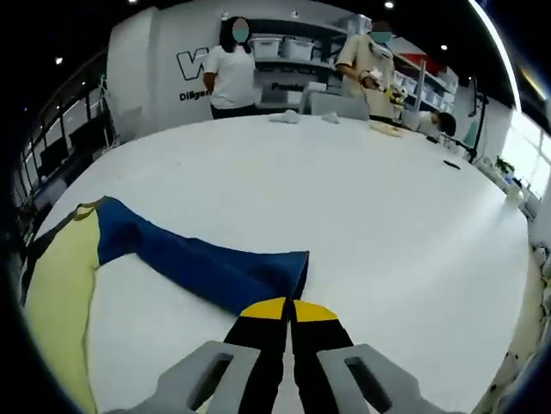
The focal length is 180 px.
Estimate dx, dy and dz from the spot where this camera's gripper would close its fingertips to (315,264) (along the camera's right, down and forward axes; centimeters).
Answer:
(2.0, -0.6, 5.3)

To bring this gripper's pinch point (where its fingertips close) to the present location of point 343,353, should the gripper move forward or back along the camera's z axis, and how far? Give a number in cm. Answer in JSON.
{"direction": "back", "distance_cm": 7.6}

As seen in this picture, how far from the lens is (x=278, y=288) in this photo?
0.13 m

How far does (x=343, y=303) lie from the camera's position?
147mm

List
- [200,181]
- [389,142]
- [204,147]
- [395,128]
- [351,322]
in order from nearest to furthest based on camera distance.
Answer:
[351,322], [200,181], [204,147], [389,142], [395,128]

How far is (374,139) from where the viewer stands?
616 millimetres

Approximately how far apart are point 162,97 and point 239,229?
269.7 centimetres

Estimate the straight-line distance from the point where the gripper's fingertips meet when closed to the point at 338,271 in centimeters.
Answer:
6.3

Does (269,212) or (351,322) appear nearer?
(351,322)

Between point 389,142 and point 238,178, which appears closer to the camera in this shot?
point 238,178

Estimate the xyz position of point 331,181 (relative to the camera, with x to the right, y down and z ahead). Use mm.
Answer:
(83, -62, 316)

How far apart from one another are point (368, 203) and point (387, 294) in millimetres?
156

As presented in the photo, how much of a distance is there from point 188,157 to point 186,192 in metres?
0.19

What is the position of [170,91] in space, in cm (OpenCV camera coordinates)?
(-153.7, -166.9, 164.9)

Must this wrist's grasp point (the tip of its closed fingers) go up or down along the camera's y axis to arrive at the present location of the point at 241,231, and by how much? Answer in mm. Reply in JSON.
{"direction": "up", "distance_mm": 37}

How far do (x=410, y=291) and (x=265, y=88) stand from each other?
266.3 centimetres

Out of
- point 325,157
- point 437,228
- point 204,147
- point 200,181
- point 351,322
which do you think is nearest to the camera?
point 351,322

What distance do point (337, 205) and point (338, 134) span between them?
18.30 inches

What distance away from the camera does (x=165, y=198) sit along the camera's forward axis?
264 mm

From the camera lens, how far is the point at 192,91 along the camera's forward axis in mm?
1772

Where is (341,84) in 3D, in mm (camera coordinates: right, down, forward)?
(849, -2007, 2138)

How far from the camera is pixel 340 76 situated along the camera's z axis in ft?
6.76

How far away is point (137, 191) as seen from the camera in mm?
283

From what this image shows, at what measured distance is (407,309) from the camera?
13.4 cm

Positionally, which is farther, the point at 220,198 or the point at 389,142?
the point at 389,142

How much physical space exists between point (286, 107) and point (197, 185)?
1924mm

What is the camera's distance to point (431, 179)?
0.37 m
